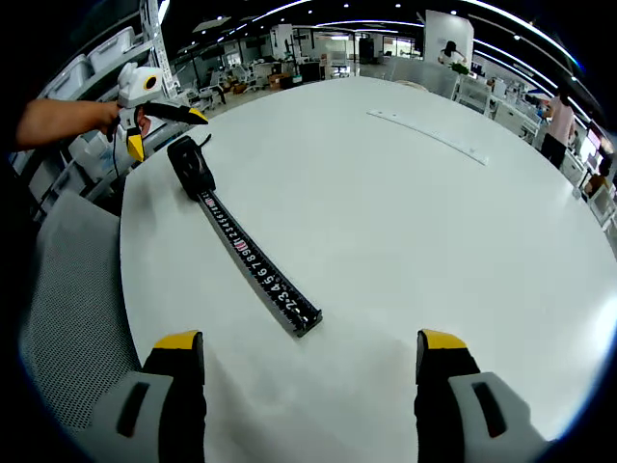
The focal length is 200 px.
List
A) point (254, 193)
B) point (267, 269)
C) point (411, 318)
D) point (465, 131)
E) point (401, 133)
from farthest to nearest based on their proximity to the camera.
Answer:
point (465, 131) > point (401, 133) > point (254, 193) > point (267, 269) > point (411, 318)

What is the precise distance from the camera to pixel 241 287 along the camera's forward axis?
0.577 feet

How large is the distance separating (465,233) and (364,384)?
190 millimetres

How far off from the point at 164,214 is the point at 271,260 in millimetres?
211

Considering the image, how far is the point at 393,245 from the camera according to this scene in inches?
7.39

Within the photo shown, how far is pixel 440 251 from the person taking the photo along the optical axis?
6.97 inches

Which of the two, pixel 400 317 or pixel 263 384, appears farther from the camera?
pixel 400 317

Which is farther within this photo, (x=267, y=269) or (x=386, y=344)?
(x=267, y=269)

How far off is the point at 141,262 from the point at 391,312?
0.303 meters

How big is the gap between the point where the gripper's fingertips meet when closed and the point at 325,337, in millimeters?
24

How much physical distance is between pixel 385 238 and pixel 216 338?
18.3 cm

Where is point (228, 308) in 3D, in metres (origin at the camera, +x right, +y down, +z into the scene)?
(-0.074, 0.062, 0.164)

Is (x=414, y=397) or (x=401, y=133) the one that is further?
(x=401, y=133)

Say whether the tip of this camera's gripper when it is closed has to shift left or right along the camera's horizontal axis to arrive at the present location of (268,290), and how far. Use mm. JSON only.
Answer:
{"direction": "left", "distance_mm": 38}

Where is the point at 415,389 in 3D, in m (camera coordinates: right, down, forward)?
(0.080, 0.114, 0.108)

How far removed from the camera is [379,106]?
1.462ft

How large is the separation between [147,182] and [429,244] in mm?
535

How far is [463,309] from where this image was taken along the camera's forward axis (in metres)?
0.139

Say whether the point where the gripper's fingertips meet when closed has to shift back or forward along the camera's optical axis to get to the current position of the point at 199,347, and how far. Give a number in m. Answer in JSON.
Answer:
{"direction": "back", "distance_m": 0.043}

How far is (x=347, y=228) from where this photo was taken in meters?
0.205

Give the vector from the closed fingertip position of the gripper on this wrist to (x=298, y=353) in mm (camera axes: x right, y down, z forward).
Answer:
(-14, 25, 13)

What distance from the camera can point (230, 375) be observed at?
0.128 m

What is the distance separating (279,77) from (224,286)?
16.050 feet

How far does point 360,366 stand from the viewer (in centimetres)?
12.7

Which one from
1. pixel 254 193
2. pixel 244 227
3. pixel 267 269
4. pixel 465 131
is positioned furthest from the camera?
pixel 465 131

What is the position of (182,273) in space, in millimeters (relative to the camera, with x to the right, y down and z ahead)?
(-141, 38, 190)

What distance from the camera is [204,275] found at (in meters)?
0.187
